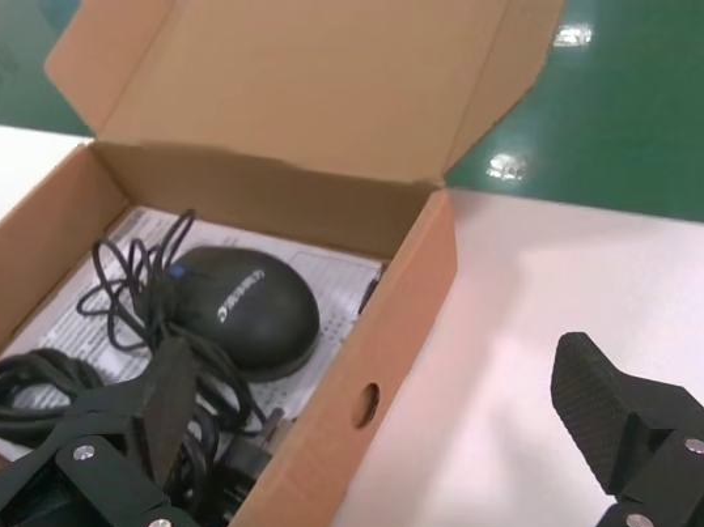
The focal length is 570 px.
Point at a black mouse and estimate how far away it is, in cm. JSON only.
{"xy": [247, 306], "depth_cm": 26.5}
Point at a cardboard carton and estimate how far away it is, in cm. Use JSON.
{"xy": [287, 114], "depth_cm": 29.8}
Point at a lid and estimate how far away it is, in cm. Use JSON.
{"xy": [360, 88], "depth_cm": 28.6}
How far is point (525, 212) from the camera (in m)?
0.31
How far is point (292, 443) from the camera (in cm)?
19.8
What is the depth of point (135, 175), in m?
0.36
